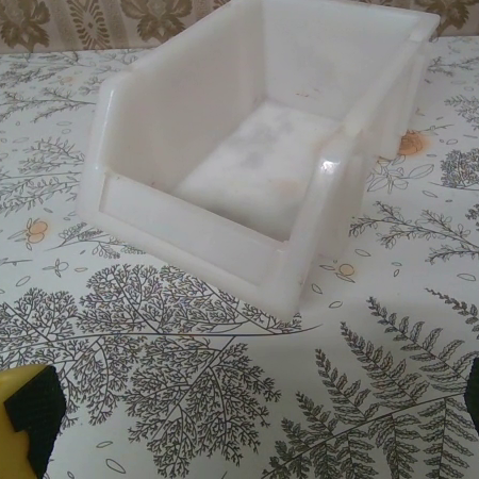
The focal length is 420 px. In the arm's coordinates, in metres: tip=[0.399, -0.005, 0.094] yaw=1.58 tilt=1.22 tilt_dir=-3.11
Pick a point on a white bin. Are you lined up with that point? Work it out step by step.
White bin: at (238, 138)
Spot straight below the gripper: (273, 474)
Offset right in the picture ≈ -0.017 m
Offset up in the picture ≈ 0.204 m
Picture right, in the arm's axes = (cos(yaw), sin(yaw)) = (cos(1.58), sin(1.58)) = (-0.009, 1.000)
Picture up, in the arm's axes = (-sin(yaw), cos(yaw)) = (-1.000, -0.009)
Move = offset right × picture right + offset up × picture up = -0.017 × (-0.009, 1.000) + 0.204 × (-1.000, -0.009) = (-0.204, -0.019) m
Goal = tip + move = (0.399, -0.005) + (-0.204, -0.019) = (0.195, -0.024) m
Distance to move = √((-0.204)² + (-0.019)²) = 0.205 m
Lined up (within 0.02 m)? 0.205 ≥ 0.02, so no
